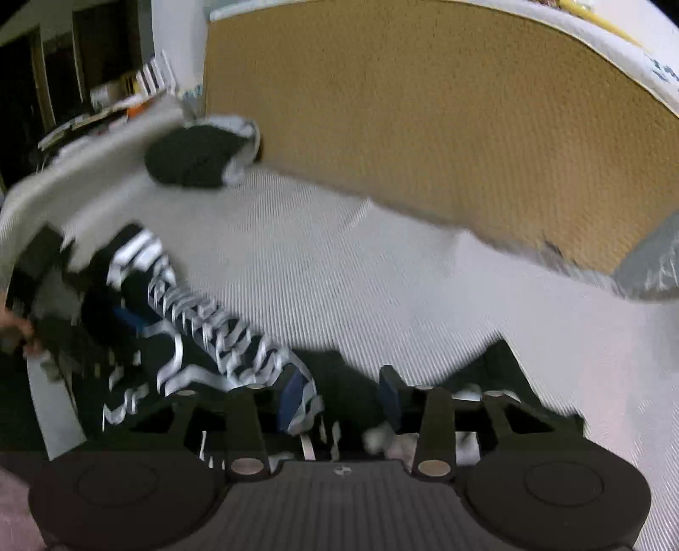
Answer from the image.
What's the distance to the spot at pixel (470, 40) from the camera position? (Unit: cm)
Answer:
31.6cm
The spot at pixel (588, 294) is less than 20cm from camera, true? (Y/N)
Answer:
N
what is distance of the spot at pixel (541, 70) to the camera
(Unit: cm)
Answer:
29.3cm
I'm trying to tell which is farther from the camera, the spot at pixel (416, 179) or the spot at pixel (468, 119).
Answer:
the spot at pixel (416, 179)
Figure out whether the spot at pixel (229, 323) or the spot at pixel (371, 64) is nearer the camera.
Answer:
the spot at pixel (229, 323)
